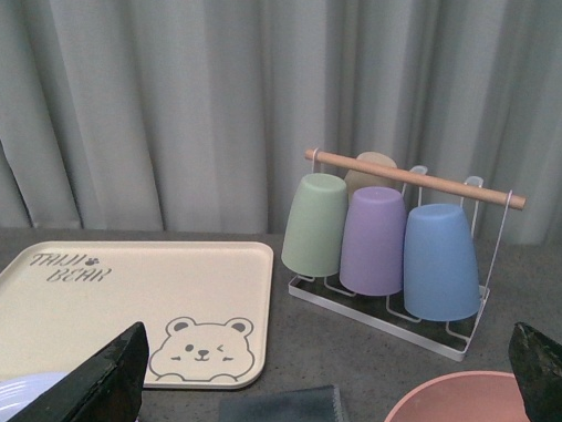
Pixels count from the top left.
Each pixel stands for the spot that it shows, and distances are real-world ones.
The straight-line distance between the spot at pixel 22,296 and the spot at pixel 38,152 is 22.1 centimeters.
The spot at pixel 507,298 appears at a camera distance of 56.5 centimeters.
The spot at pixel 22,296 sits 58.7 centimeters from the camera.
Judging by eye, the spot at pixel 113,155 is 66.1 centimeters from the camera.
